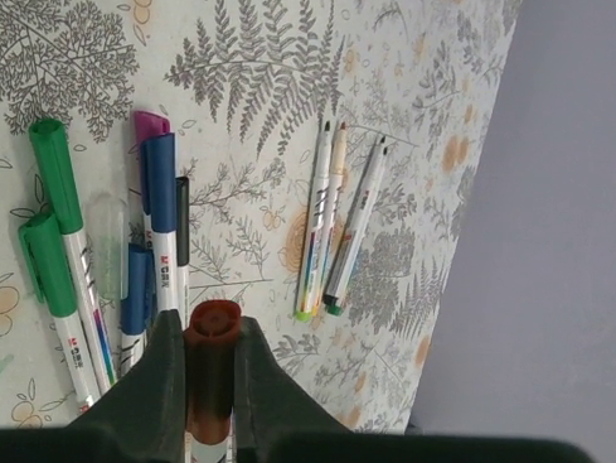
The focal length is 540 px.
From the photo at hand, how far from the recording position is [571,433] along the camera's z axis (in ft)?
2.18

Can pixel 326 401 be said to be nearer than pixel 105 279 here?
No

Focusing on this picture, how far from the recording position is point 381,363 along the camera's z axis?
1.840 feet

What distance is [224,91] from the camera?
0.881ft

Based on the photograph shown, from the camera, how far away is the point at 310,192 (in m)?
0.36

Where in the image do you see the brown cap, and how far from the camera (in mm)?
(212, 326), 122 mm

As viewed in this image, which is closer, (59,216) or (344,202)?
(59,216)

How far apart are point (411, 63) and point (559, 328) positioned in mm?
392

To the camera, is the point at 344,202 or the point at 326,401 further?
the point at 326,401

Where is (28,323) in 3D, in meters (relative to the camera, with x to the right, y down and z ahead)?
(-0.110, 0.036, 0.197)

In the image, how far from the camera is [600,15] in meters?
0.69

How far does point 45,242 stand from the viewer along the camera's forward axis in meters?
0.19

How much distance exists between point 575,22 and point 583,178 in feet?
0.62

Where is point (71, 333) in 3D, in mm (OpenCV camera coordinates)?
(-95, 41, 203)

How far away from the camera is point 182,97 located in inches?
9.62

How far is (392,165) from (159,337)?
0.38 m

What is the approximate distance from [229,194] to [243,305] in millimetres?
73

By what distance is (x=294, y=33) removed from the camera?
309mm
